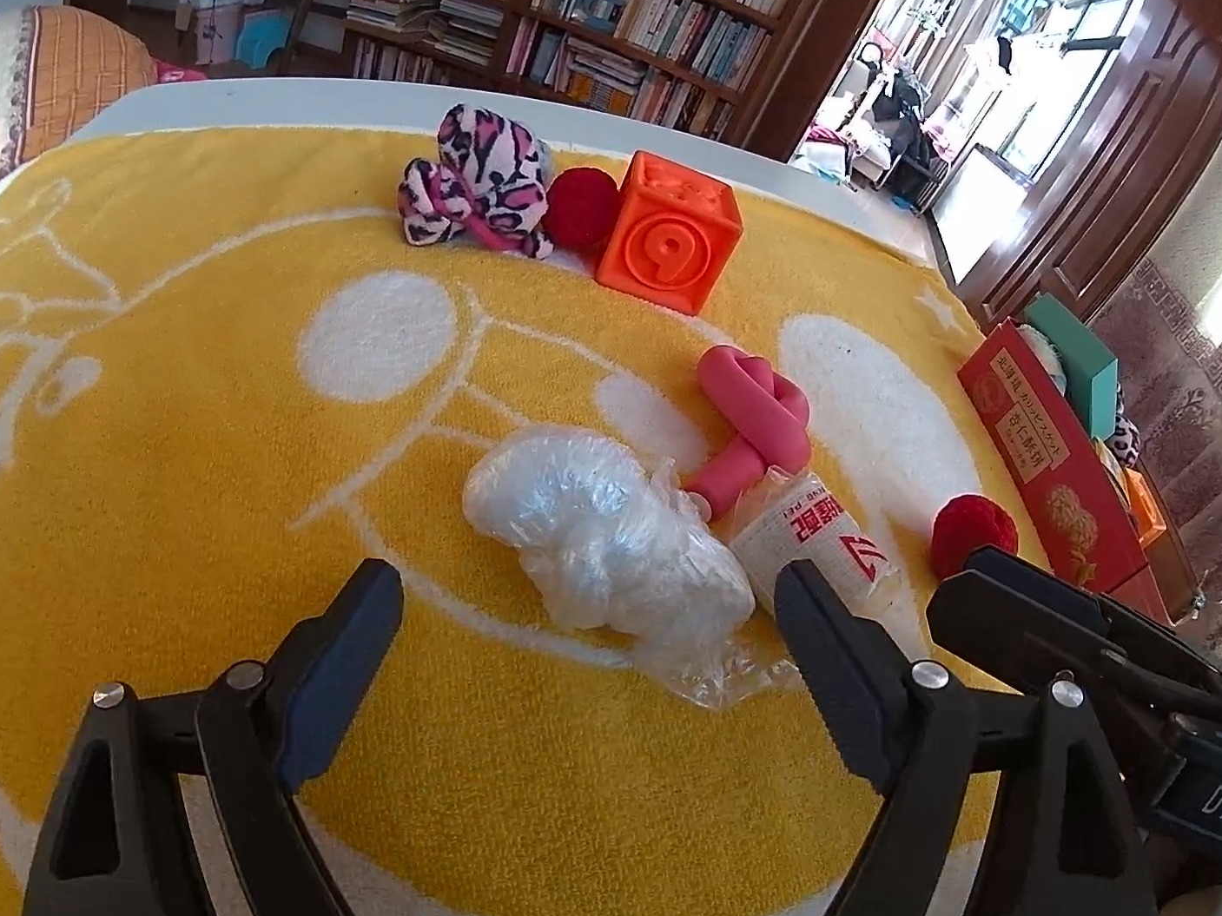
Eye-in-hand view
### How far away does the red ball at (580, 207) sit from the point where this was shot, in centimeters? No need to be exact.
23 cm

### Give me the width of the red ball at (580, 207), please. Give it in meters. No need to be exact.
0.03 m

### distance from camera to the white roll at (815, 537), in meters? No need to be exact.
0.13 m

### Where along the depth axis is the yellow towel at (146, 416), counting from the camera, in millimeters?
125 mm

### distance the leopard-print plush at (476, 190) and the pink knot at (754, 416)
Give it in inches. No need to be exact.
6 in

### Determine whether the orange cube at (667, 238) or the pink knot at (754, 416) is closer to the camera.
the pink knot

